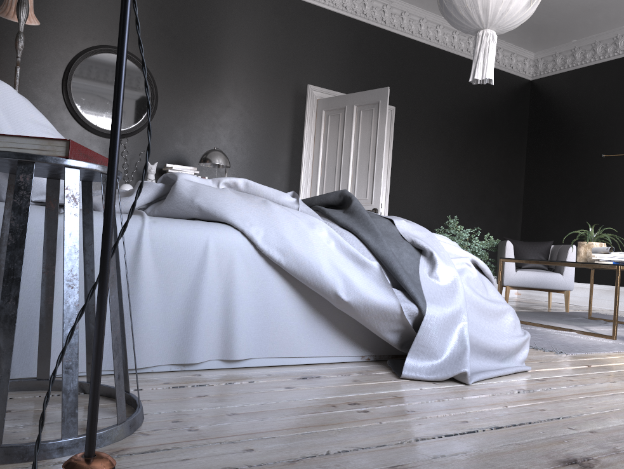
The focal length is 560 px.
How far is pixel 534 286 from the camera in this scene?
6613mm

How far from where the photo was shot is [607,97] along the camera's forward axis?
8037 millimetres

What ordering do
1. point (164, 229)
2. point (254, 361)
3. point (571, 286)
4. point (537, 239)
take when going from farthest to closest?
1. point (537, 239)
2. point (571, 286)
3. point (254, 361)
4. point (164, 229)

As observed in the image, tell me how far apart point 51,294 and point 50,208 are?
0.26 m

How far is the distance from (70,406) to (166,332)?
2.73 feet

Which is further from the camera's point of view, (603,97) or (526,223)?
(526,223)

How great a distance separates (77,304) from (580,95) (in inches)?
343

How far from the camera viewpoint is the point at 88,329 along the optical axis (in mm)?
1730

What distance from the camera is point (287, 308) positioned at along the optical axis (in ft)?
7.80

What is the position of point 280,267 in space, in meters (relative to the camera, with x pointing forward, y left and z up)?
(2.36, 0.13, -0.14)

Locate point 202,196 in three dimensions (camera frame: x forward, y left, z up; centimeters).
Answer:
(235, 46, 16)

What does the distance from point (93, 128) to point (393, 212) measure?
13.0 ft

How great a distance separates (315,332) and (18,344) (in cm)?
115

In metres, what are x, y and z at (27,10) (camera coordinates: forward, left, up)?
(3.97, 1.99, 1.57)

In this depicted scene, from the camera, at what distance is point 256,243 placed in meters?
2.27

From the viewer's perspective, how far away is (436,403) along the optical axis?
1946 millimetres

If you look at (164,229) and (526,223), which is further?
(526,223)

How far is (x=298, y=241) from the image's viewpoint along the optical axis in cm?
233

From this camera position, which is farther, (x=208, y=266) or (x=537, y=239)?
(x=537, y=239)

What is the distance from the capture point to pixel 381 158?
6.26 m

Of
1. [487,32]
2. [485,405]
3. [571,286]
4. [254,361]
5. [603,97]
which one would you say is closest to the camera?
[485,405]

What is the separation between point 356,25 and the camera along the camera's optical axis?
7304mm

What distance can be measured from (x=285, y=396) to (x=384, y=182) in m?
5.91
